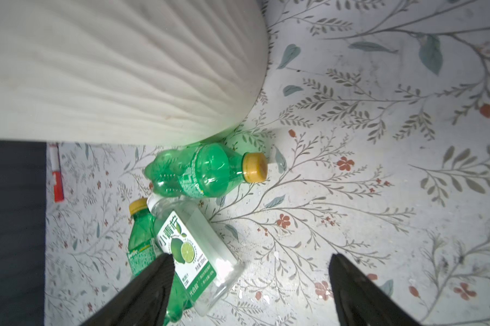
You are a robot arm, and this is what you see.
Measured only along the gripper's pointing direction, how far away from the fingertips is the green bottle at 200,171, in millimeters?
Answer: 107
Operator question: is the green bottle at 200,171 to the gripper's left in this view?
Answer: Yes.
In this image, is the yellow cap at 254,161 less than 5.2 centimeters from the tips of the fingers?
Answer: No.
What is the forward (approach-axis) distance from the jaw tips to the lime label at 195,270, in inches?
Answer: 3.0
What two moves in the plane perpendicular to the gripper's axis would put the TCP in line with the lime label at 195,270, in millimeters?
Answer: left by 66 / down by 121
